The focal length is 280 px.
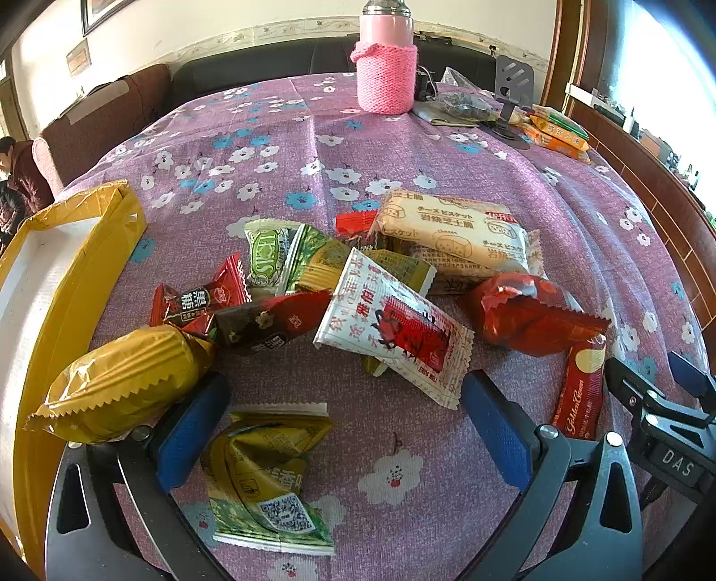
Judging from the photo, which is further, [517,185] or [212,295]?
[517,185]

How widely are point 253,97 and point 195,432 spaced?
0.526m

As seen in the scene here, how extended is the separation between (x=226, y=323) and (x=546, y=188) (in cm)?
25.9

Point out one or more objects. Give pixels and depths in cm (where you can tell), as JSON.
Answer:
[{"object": "cream biscuit pack", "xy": [461, 233], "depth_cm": 12.2}, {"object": "puffed red packet", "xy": [528, 317], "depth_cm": 7.3}, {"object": "pink flask", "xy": [385, 67], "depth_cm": 24.4}, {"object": "green-gold packet", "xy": [268, 478]}, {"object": "yellow box", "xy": [85, 286]}, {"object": "gold crinkled packet", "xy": [120, 384], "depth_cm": 6.2}]

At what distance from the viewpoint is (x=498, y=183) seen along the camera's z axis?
0.199 metres

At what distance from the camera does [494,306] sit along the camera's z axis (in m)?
0.076

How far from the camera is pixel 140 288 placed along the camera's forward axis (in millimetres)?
140

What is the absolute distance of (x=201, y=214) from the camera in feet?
0.588

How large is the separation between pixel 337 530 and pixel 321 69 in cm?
146.5

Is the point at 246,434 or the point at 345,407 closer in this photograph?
the point at 246,434

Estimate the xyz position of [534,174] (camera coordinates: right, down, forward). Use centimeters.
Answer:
(17.8, -11.1, 19.7)

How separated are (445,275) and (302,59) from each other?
1396mm

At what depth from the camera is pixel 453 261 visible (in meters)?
0.123

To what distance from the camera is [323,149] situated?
0.221m

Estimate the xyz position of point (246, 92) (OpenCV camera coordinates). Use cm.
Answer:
(-19.9, -40.8, 42.4)

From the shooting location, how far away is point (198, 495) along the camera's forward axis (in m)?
0.078

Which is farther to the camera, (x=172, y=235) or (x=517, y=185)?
(x=517, y=185)

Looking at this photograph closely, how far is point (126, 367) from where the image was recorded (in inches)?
2.56
